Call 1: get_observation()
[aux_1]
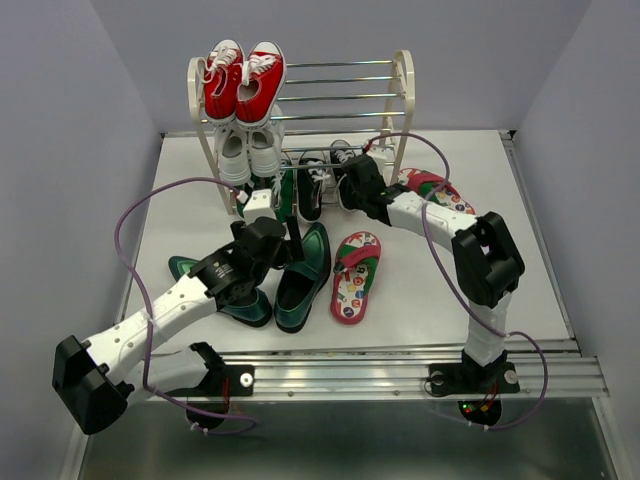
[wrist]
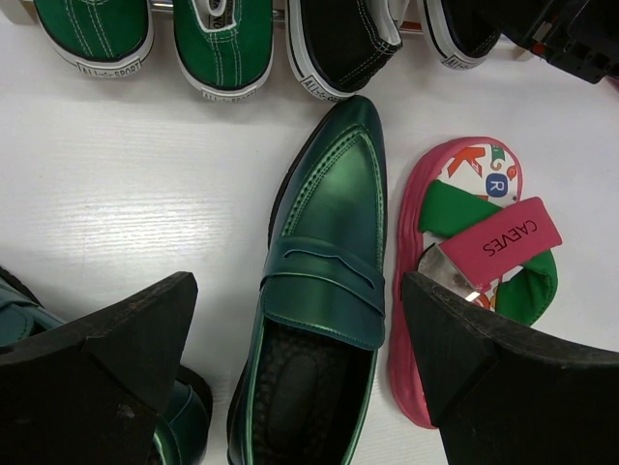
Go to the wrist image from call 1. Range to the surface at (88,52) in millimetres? 233
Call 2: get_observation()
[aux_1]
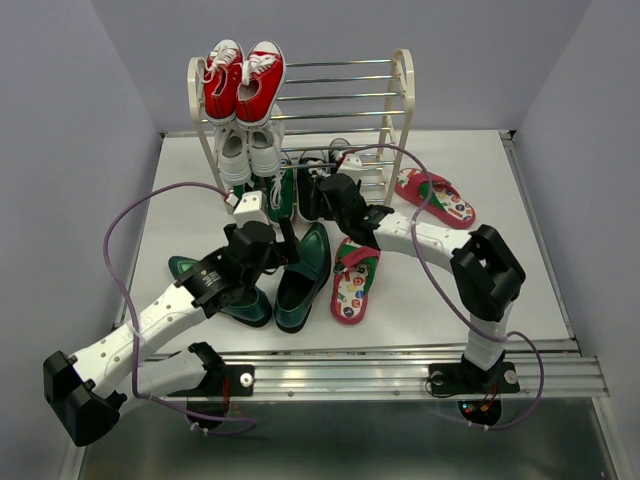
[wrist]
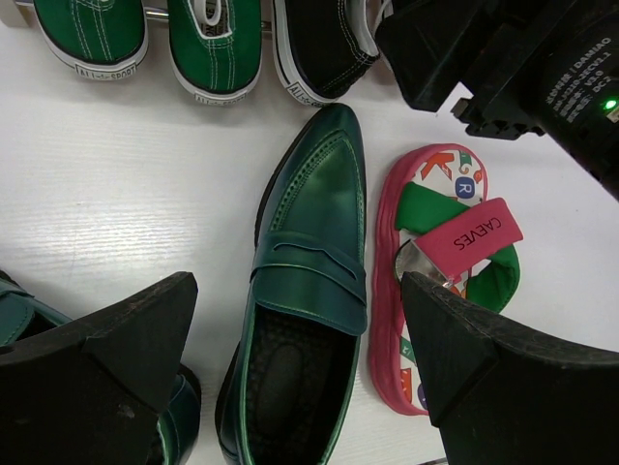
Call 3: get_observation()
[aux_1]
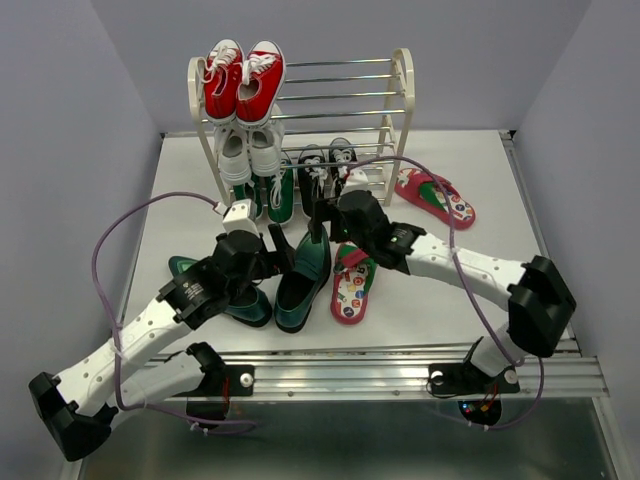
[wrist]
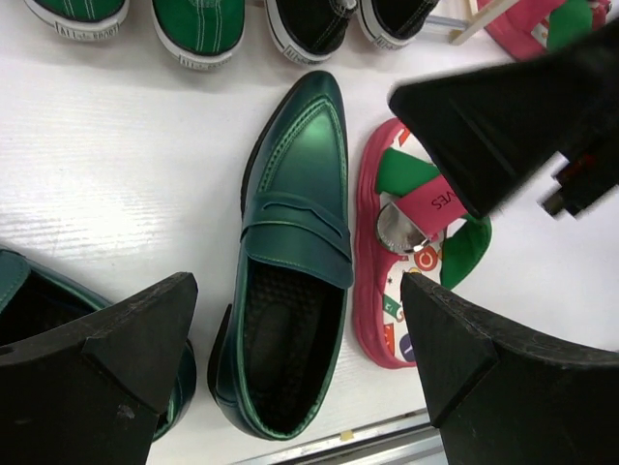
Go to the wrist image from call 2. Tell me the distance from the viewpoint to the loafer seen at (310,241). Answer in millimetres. 272
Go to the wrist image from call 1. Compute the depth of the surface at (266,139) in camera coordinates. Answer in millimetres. 322
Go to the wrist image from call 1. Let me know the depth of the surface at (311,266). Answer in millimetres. 244
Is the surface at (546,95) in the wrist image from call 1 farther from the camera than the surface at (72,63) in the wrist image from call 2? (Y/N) Y
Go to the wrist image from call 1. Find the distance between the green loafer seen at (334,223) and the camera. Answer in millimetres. 267
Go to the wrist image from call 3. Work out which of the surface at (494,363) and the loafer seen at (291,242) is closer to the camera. surface at (494,363)
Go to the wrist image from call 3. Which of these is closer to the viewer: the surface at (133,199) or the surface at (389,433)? surface at (133,199)
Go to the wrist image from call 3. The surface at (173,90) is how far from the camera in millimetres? 324
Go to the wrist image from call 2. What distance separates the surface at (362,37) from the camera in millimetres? 265
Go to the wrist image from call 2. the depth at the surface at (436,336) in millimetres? 112
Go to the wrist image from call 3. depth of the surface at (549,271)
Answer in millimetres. 477
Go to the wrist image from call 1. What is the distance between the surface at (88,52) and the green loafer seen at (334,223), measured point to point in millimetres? 190
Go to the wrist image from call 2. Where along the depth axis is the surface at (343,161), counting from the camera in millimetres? 308
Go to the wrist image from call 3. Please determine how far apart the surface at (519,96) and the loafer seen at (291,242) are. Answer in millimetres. 161
